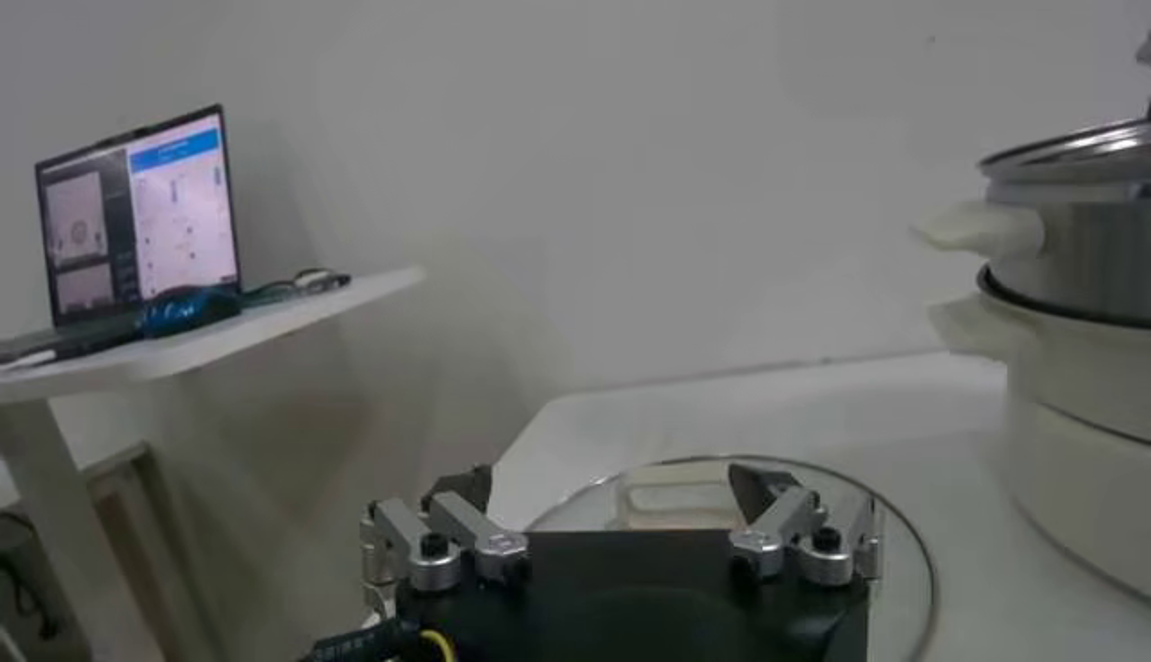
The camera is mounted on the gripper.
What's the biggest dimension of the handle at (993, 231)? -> 6.1 cm
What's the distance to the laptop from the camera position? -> 80.1 cm
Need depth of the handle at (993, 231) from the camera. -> 29.9 cm
